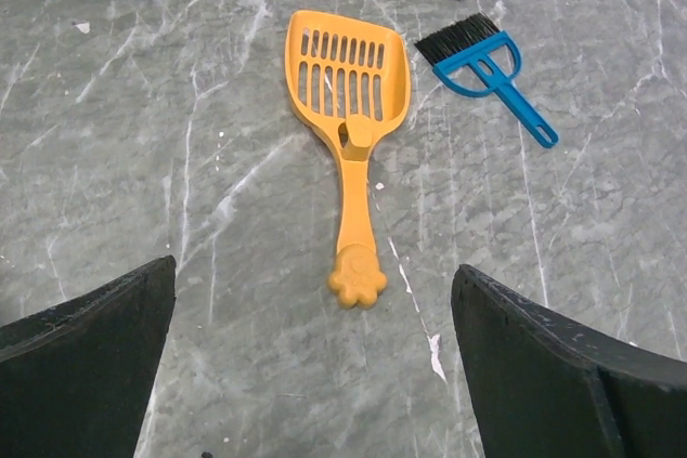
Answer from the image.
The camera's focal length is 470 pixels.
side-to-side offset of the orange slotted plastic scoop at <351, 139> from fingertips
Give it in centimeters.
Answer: Right 1.8 cm
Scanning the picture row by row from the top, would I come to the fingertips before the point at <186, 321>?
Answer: Yes
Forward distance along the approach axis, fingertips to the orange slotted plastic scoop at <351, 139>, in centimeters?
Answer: 16.8 cm
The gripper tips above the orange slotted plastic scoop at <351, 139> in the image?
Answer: No
